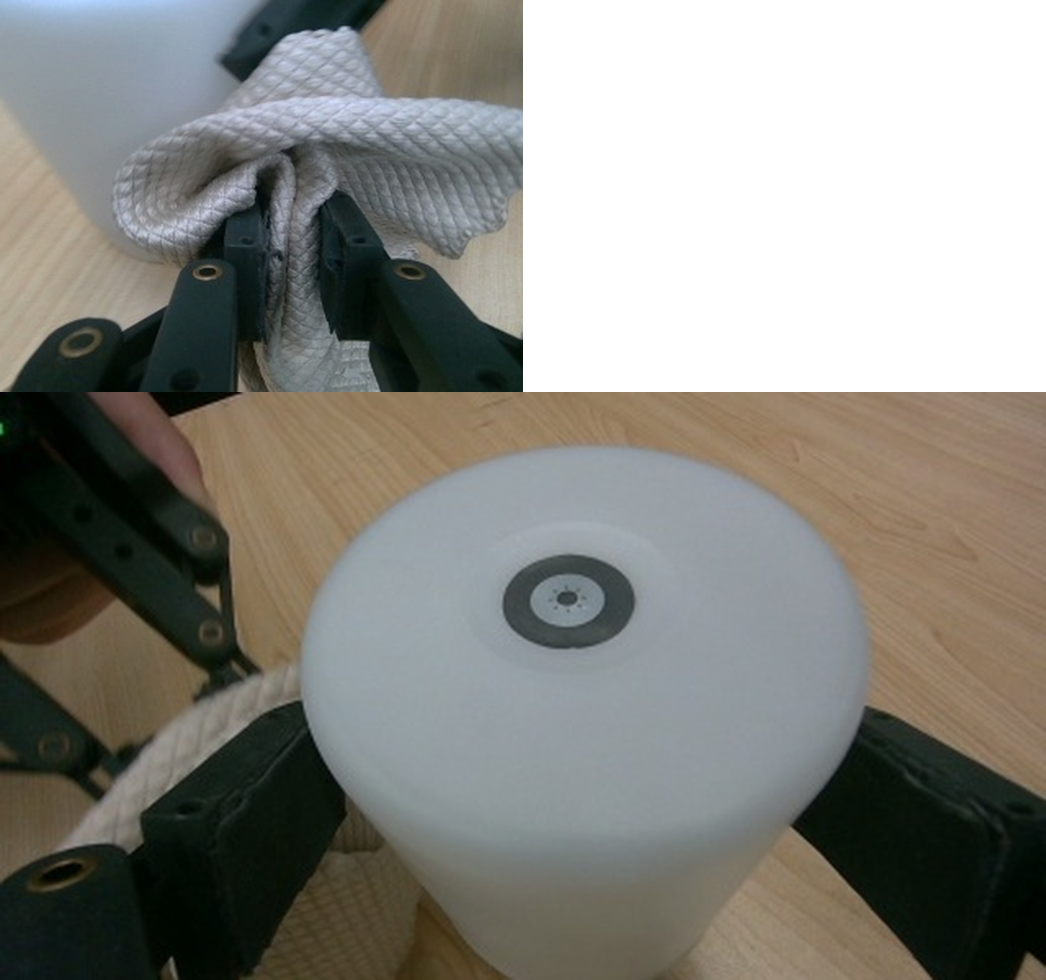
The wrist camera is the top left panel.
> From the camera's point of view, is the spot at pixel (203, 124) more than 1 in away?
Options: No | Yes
Yes
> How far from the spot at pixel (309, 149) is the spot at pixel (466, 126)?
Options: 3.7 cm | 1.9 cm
3.7 cm
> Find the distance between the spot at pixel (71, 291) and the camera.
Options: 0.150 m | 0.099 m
0.150 m
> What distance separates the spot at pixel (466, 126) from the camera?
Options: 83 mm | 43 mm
83 mm
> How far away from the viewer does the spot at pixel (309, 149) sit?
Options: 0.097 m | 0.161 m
0.097 m
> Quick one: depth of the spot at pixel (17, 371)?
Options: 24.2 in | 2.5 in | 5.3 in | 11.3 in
5.3 in
